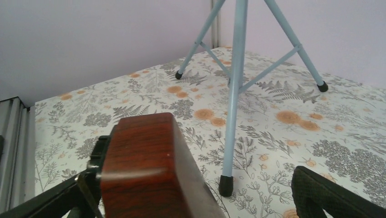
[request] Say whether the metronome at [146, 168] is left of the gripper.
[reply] yes
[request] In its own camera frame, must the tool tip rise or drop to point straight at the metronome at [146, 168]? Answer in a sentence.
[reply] To be aimed dead at the metronome at [146, 168], I should move in my camera view up.
